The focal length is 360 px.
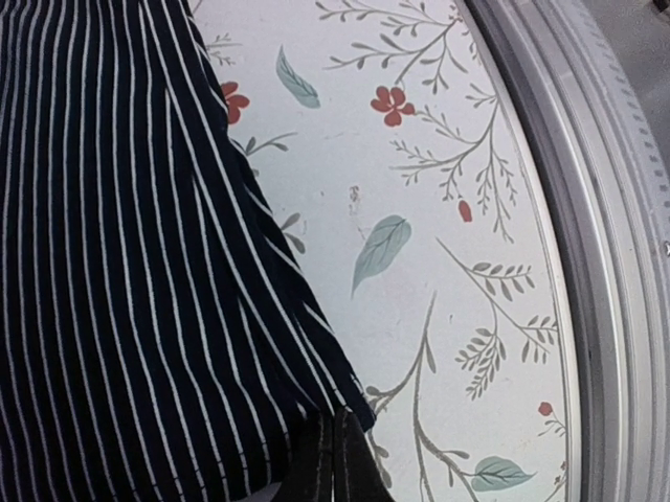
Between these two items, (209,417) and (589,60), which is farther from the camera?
(589,60)

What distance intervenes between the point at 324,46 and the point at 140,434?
149 mm

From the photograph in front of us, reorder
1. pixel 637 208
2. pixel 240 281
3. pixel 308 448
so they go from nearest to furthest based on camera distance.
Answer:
pixel 308 448 < pixel 240 281 < pixel 637 208

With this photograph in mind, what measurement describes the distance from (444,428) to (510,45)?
0.631ft

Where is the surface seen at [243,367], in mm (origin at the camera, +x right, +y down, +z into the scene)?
(-24, 33, 90)

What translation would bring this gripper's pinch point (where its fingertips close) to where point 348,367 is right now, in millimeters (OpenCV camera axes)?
(4, -16, 8)

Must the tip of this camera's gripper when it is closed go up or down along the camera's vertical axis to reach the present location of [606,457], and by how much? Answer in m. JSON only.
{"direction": "down", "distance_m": 0.055}

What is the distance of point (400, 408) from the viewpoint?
105mm

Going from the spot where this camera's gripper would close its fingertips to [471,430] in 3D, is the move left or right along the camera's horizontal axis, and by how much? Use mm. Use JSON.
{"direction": "right", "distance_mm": 49}

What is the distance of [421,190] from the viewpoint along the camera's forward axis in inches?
4.86

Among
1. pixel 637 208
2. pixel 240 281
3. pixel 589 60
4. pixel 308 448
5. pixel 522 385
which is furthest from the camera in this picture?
pixel 589 60

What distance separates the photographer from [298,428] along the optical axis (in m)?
0.089

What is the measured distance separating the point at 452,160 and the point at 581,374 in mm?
111

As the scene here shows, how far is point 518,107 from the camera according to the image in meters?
0.149

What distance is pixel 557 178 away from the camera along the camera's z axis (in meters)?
0.144

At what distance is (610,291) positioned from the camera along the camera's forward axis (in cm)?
13.8

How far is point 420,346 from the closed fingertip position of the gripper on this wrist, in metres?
0.038

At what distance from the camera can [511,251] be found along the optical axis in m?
0.127

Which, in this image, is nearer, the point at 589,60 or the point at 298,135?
the point at 298,135

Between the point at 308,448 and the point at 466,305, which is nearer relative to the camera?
the point at 308,448

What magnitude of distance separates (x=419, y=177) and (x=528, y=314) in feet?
0.225

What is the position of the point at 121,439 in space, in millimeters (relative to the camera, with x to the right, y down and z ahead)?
(-58, 53, 76)

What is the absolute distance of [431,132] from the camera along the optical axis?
131mm

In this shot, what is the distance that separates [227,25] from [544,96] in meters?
0.160

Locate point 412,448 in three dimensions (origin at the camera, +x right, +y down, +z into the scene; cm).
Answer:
(2.7, 6.7, 10.3)

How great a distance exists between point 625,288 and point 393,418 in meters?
0.143

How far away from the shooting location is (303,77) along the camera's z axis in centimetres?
12.3
